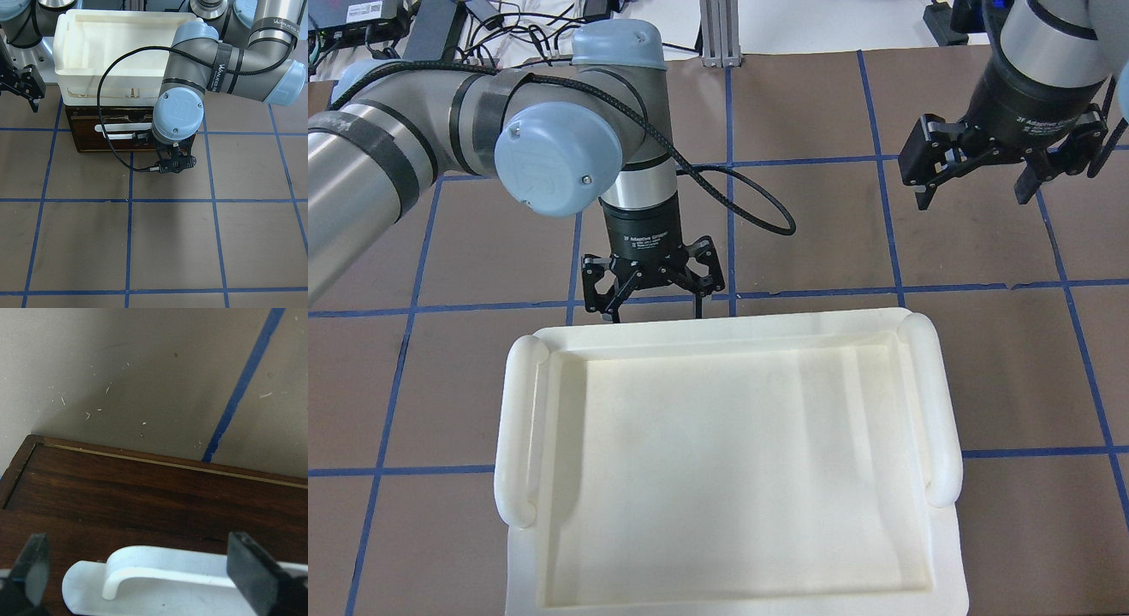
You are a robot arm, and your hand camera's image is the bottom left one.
Break down the path from the hand to the white handle at pixel column 175, row 568 into its three gripper-frame parts. Report lengths in cm.
=> 2.1 cm right, 2.0 cm down and 0.0 cm forward
